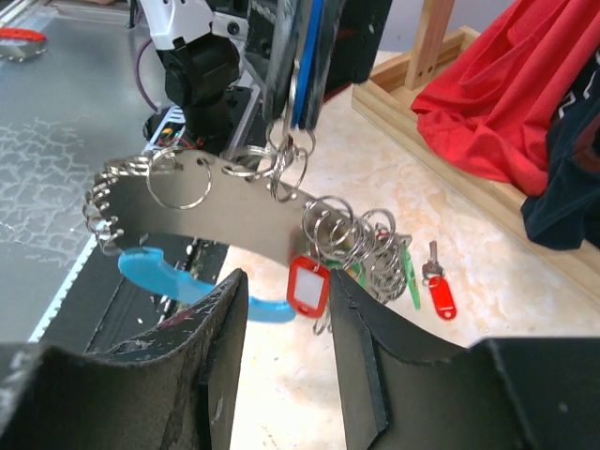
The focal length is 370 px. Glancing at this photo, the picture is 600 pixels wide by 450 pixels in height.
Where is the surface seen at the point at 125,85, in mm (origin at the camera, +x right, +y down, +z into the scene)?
(-292, -238, 609)

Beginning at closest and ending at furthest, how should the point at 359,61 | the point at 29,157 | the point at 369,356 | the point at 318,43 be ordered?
the point at 369,356 → the point at 318,43 → the point at 359,61 → the point at 29,157

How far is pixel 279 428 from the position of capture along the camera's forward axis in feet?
1.086

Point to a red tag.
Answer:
[307, 283]

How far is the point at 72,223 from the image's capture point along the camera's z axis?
453 mm

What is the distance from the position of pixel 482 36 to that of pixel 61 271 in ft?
1.896

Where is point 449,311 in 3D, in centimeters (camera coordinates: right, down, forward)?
(15.8, 8.8, 38.5)

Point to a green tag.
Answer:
[410, 277]

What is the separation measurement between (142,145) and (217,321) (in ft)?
1.652

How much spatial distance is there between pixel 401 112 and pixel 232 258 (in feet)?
0.958

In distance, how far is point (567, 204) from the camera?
11.31 inches

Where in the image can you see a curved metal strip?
(211, 214)

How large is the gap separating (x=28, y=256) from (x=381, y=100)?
488mm

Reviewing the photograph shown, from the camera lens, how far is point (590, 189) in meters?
0.264

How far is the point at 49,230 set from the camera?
0.448 m

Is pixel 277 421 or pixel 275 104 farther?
pixel 277 421

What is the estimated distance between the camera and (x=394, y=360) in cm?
6.5

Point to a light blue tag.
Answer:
(183, 279)

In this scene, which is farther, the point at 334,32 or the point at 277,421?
the point at 277,421

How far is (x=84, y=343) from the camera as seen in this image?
37.1cm

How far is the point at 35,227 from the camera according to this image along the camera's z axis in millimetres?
450
